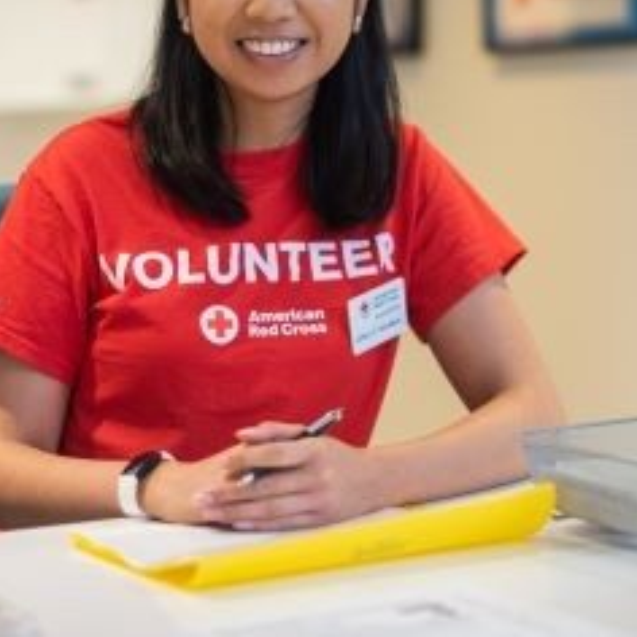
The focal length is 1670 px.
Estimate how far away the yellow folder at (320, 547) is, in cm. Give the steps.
Opposite edges: (78, 550), (558, 498)
Actual size ≈ 37.2 cm
Size in the image = √((558 - 78)² + (550 - 498)²) = 483 px
Distance = focal length · actual size / size in the image = 1670 · 37.2 / 483 = 128.6 cm
